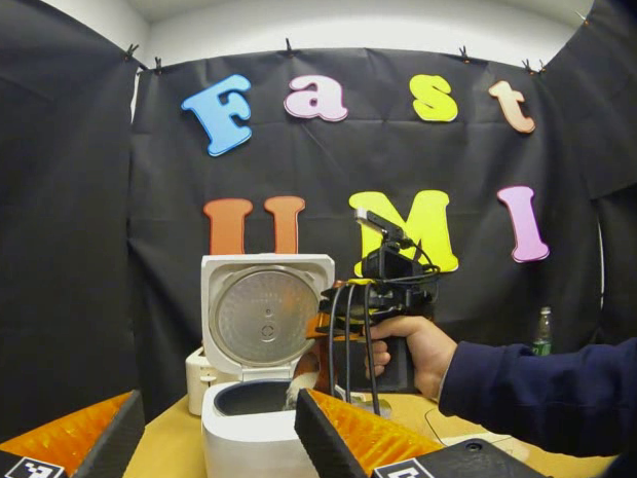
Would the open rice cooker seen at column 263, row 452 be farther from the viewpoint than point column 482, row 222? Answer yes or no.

No

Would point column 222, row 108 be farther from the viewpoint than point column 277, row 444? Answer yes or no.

Yes

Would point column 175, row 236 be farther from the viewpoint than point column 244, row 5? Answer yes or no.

No

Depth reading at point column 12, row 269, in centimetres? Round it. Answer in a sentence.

The camera is 49 centimetres from point column 12, row 269.

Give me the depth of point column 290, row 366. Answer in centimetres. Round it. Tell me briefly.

56 centimetres.

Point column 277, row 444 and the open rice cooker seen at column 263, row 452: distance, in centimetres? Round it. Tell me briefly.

Around 2 centimetres.

